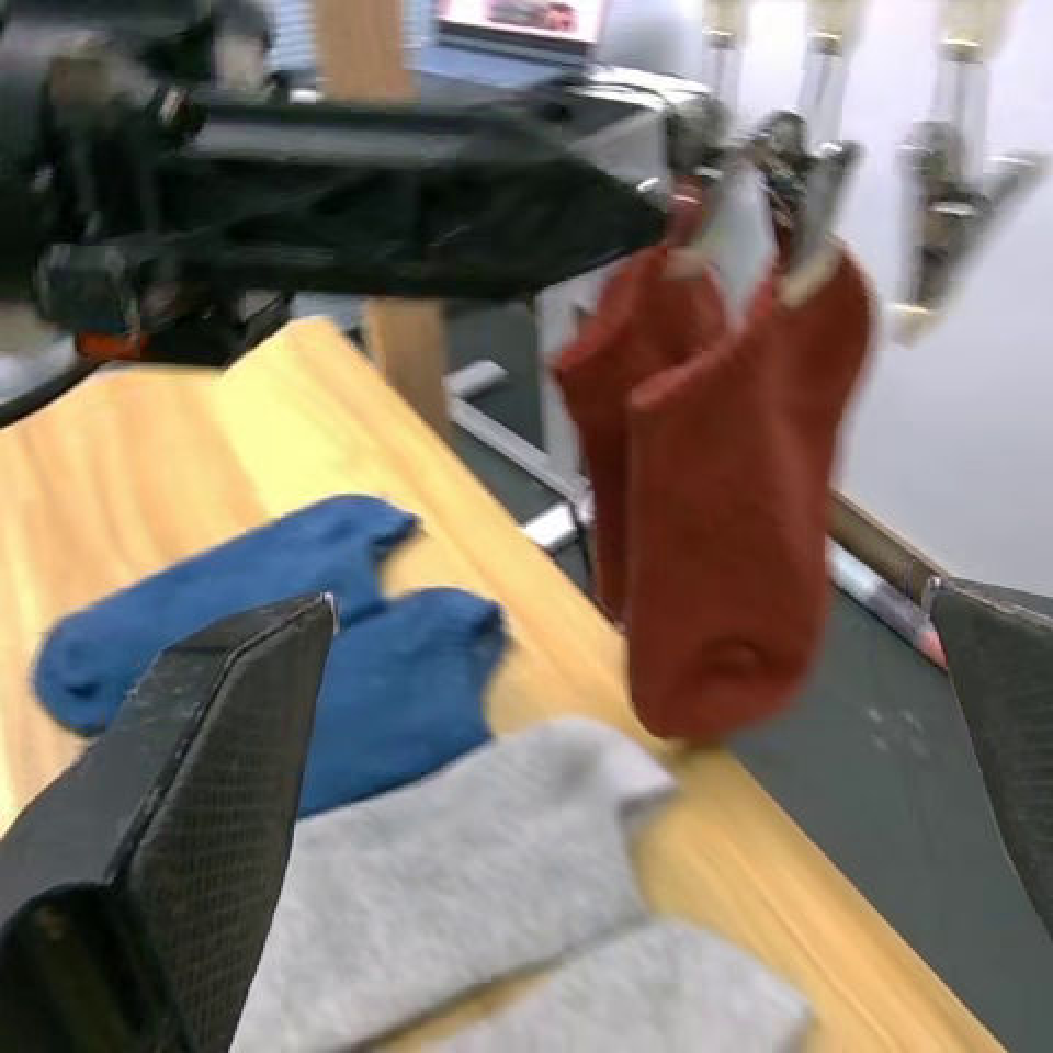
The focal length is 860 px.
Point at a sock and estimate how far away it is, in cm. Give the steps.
Location: (453, 882)
Edges: (396, 791), (484, 982)
Apparent size = √((484 − 396)² + (982 − 791)²) = 210 px
Real size ≈ 7.5 cm
Depth = focal length × real size ÷ apparent size = 860 × 7.5 ÷ 210 = 30.7 cm
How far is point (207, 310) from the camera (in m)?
0.143
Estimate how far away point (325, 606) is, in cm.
10.4
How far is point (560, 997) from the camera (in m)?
0.266
